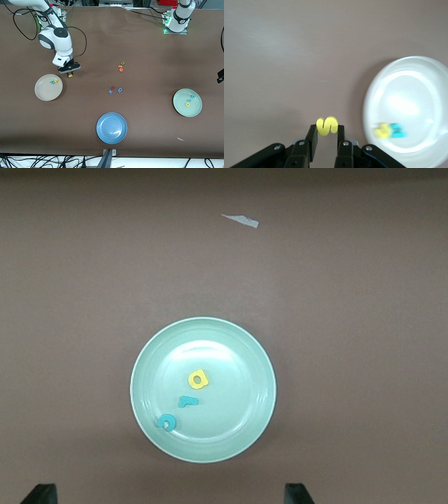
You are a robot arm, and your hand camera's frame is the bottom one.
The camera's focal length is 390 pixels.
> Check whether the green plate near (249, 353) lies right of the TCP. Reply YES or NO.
YES
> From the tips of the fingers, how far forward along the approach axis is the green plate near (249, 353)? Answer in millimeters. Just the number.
371
